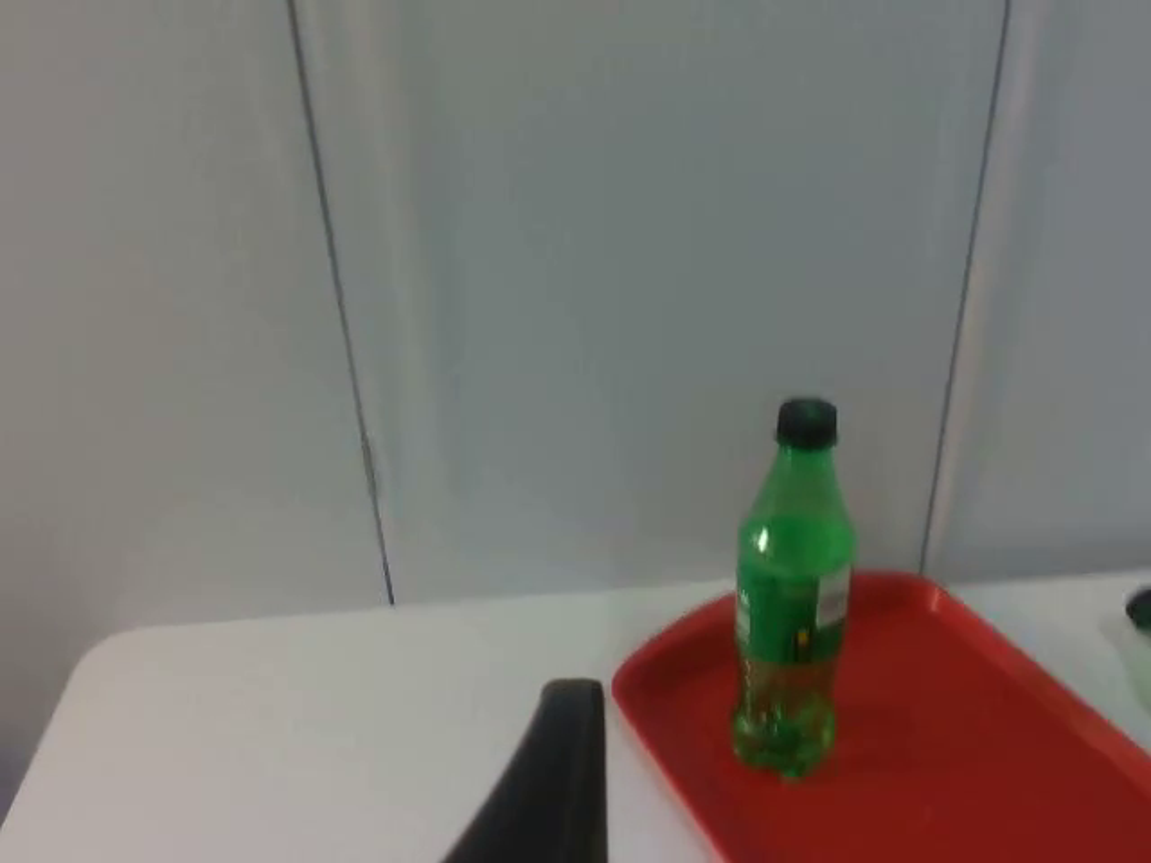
Would you mind estimating how wide the bottle is in centimetres? Tell me briefly.
Somewhere near 5.7cm.

Find the depth of the red tray. [centimetres] Tell me briefly.
That's 65.3cm.

is the black cap at <804, 427> over 4cm wide
no

